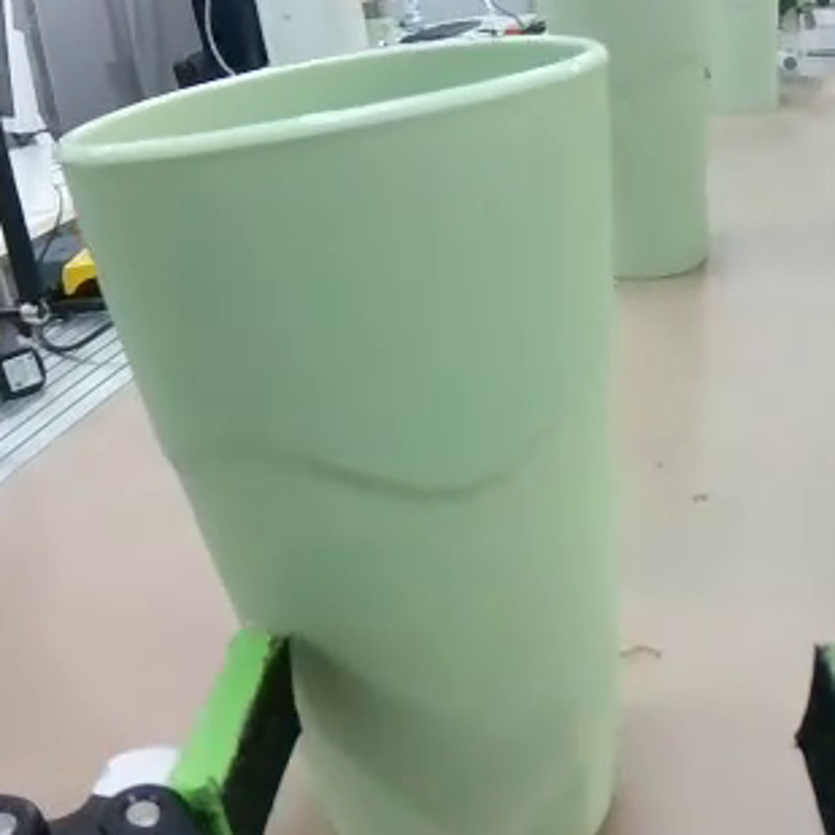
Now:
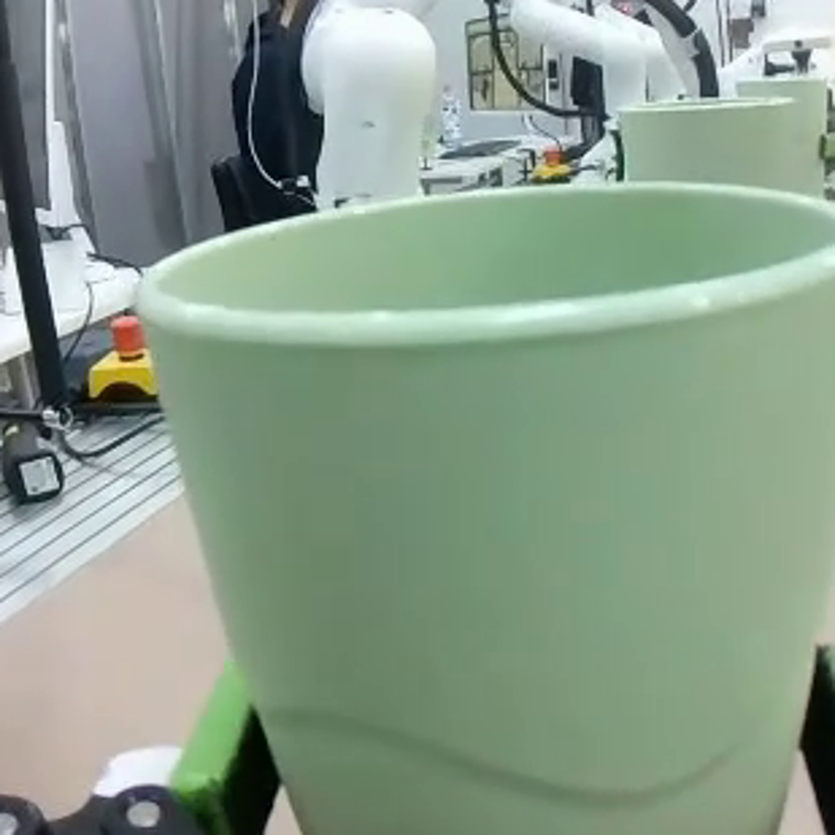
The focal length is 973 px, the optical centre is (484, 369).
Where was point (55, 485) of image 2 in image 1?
[37, 379]
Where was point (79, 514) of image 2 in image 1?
[61, 405]
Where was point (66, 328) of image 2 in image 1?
[37, 229]
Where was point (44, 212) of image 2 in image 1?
[9, 120]
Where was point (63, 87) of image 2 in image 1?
out of view
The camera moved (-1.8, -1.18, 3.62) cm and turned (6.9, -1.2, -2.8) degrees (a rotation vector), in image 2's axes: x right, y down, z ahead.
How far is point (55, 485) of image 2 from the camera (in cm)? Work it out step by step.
Same point in image 1: (37, 379)
Lens distortion: too large to triangulate
Depth by eye ≈ 83.4 cm
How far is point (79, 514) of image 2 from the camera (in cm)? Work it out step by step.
Same point in image 1: (61, 405)
Lens distortion: too large to triangulate
Depth by eye ≈ 79.5 cm
